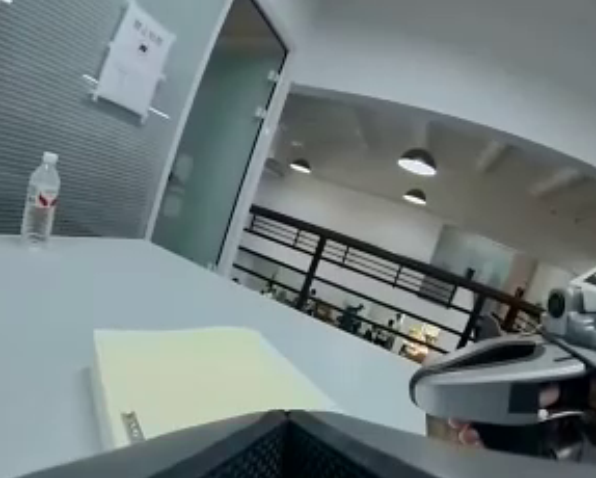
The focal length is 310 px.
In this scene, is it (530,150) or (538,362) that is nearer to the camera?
(538,362)

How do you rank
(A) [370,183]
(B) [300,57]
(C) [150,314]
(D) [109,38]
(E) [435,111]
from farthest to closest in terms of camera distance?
1. (A) [370,183]
2. (B) [300,57]
3. (E) [435,111]
4. (D) [109,38]
5. (C) [150,314]

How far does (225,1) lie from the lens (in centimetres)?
160.1

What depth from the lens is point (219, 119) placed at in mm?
2179

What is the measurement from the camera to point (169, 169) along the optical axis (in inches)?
67.43

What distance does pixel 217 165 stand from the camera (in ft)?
7.648

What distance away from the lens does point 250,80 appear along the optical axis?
2.308 metres

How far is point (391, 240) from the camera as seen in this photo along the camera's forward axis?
4876 millimetres

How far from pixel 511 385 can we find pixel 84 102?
155.1 cm

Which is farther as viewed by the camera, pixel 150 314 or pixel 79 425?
pixel 150 314

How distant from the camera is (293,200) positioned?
5.404m

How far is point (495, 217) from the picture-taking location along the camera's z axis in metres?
4.502

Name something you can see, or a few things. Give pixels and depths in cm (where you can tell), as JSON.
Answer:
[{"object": "folder", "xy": [185, 375], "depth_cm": 30.0}, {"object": "water bottle", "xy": [46, 202]}, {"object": "railing", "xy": [322, 262]}]

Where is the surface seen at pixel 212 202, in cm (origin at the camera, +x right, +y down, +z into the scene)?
(-67.1, -29.2, 242.0)

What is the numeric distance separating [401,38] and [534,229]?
3.864 m

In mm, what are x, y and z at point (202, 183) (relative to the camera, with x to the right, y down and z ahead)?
(-705, -414, 2253)

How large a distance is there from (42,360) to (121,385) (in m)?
0.151

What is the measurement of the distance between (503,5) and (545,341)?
3.114 metres
